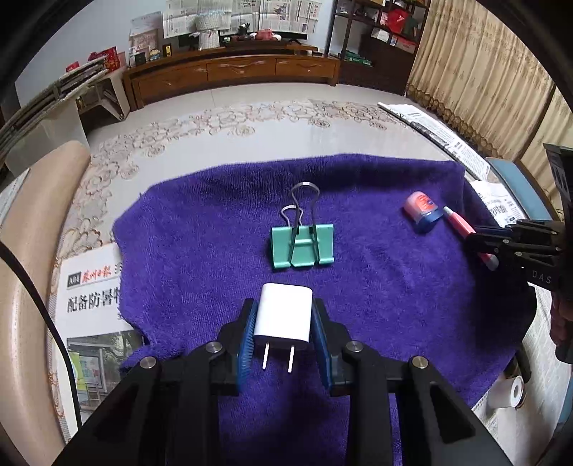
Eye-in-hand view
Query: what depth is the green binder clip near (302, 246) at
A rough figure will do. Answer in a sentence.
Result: The distance between the lens and the green binder clip near (302, 246) is 6 inches.
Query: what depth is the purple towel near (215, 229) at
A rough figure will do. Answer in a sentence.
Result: The distance between the lens and the purple towel near (215, 229) is 6 inches.
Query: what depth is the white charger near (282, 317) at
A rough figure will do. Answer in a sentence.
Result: The distance between the lens and the white charger near (282, 317) is 4 inches.
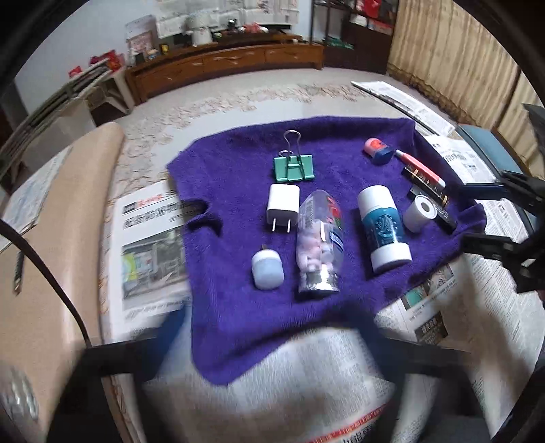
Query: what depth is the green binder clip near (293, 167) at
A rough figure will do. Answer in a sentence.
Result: The distance between the lens and the green binder clip near (293, 167) is 8 inches.
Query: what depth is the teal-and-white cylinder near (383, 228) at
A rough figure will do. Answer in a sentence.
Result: The distance between the lens and the teal-and-white cylinder near (383, 228) is 6 inches.
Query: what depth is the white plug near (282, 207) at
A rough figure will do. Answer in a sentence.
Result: The distance between the lens and the white plug near (282, 207) is 7 inches.
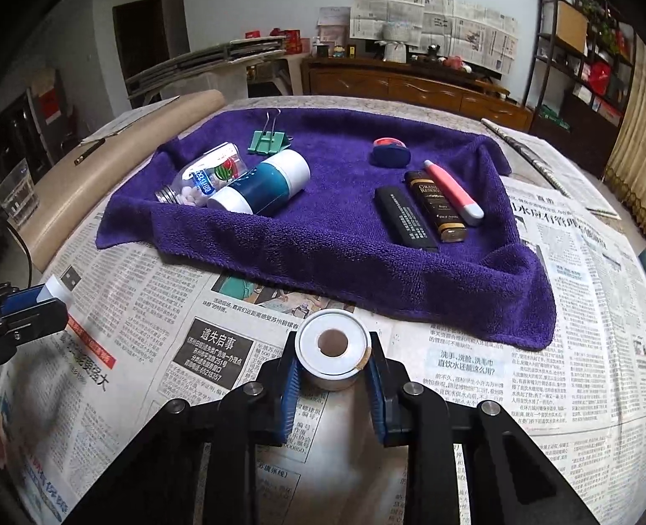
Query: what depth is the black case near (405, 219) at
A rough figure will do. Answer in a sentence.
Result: The distance between the lens and the black case near (405, 219) is 6 inches.
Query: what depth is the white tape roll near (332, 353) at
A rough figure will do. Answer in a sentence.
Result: The distance between the lens and the white tape roll near (332, 353) is 4 inches.
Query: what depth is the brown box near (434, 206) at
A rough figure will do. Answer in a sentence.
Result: The distance between the lens and the brown box near (434, 206) is 7 inches.
